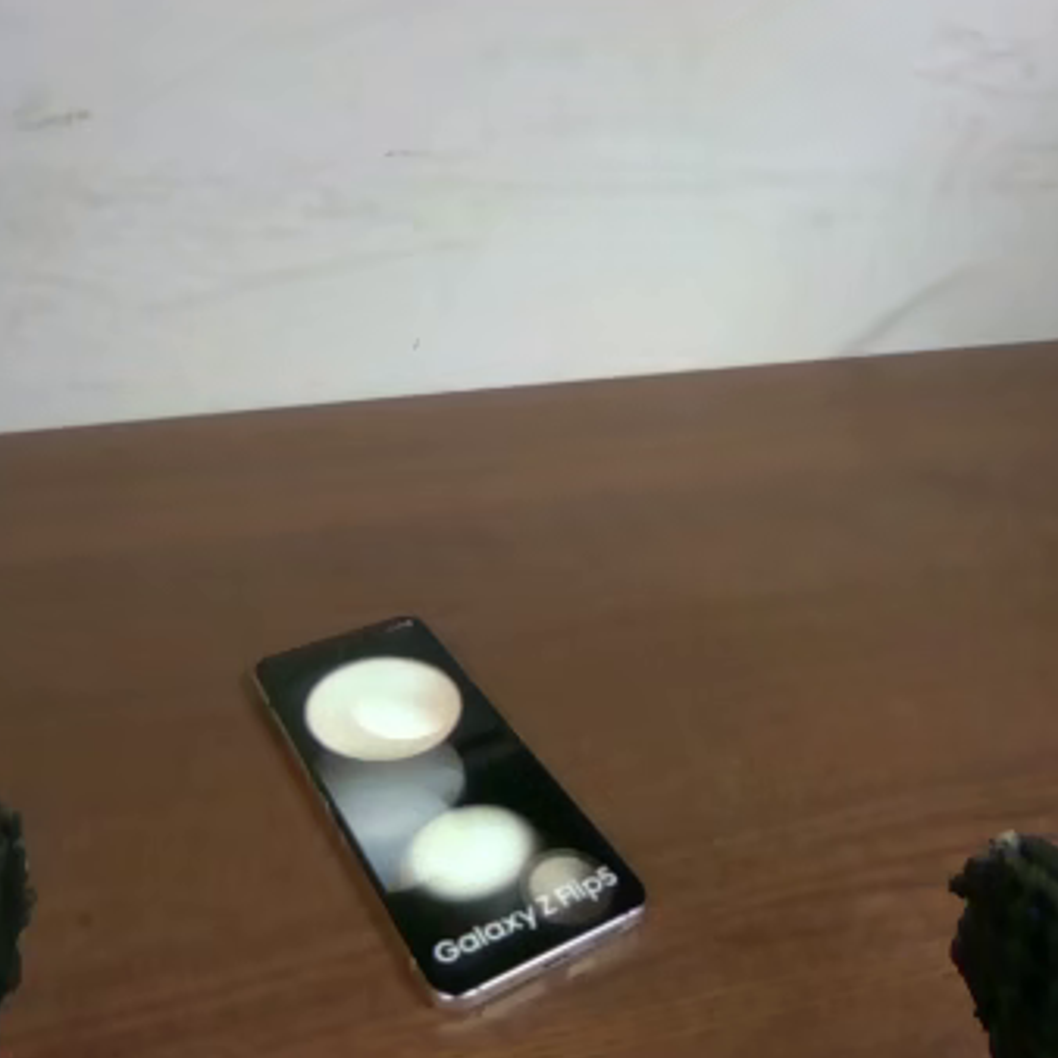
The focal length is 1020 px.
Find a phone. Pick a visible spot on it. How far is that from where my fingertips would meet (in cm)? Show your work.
Where the fingertips would meet: at (505, 881), depth: about 9.5 cm
Phone: at (508, 890), depth: about 30.1 cm
Ahead = object depth - fingertip depth = 30.1 - 9.5 = 20.6 cm
Right of the fingertips: about -0.1 cm
Down from the fingertips: about 7.5 cm
Total distance = sqrt(ahead^2 + right^2 + down^2) = sqrt(20.6^2 + (-0.1)^2 + 7.5^2) = 21.9 cm
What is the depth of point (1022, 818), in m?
0.33
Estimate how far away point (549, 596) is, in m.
0.44
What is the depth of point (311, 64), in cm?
52.8
